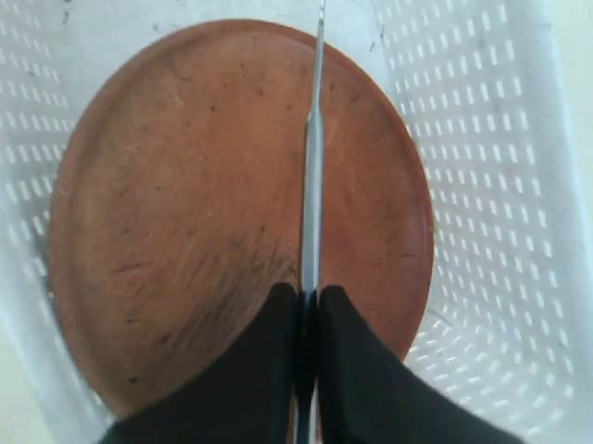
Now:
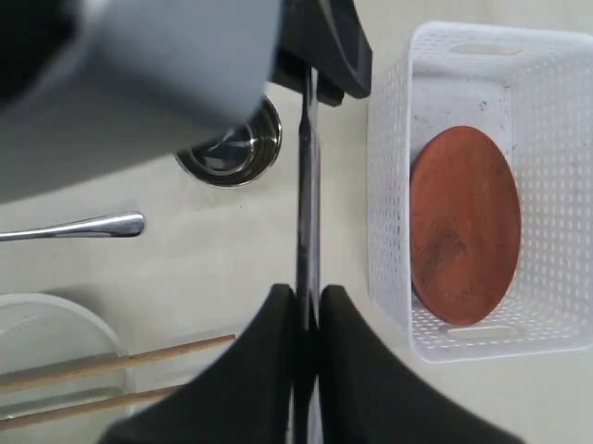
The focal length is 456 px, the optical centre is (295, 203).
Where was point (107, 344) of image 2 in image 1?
out of view
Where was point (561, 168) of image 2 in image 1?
[461, 58]
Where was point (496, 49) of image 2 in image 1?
out of view
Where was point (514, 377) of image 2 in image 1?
hidden
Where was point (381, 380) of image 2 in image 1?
on the gripper
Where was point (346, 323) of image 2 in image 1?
on the gripper
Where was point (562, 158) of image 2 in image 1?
[457, 34]
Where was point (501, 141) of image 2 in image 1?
[359, 29]
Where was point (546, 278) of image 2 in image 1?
[486, 287]
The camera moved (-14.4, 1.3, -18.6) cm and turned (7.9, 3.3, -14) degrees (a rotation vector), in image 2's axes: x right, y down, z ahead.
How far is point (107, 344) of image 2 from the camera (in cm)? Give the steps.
Match in image 1: out of view, so can't triangulate
Depth ~ 29.7 cm
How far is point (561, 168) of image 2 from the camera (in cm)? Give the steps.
Match in image 1: (461, 58)
Lens distortion: small
Corrected for the turn = (461, 58) rotated by (-7.9, -3.3, 14) degrees = (449, 165)
Shift in x = 449 - 561 = -112 px
Pixels from centre = 449 - 295 = 154 px
Depth = (focal length * move right - pixels from centre * move ahead) / shift = (456 * (-14.4) - 154 * (-18.6)) / (-112) = (-6566.4 - (-2864.4)) / (-112) = -3702 / (-112) = 33.1 cm
